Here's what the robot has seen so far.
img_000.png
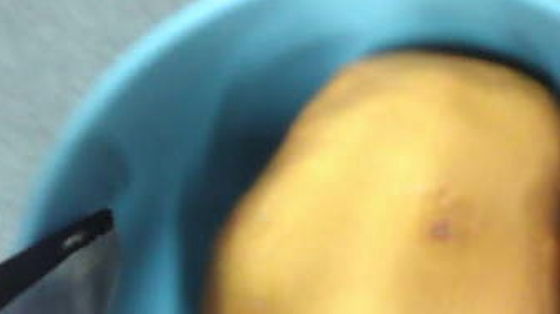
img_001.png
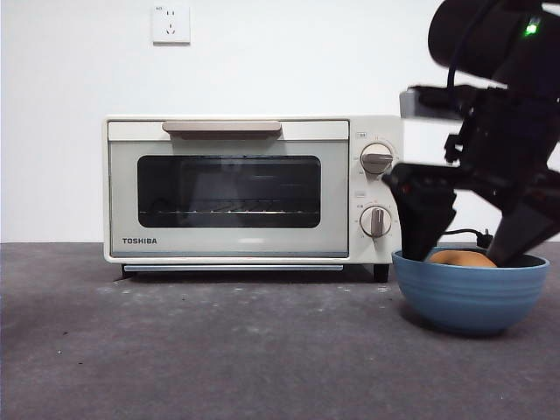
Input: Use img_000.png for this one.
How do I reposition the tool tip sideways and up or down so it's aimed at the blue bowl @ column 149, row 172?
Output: 0.039 m left, then 0.006 m up.
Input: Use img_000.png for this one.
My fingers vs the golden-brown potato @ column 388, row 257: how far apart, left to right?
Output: 0.005 m right.
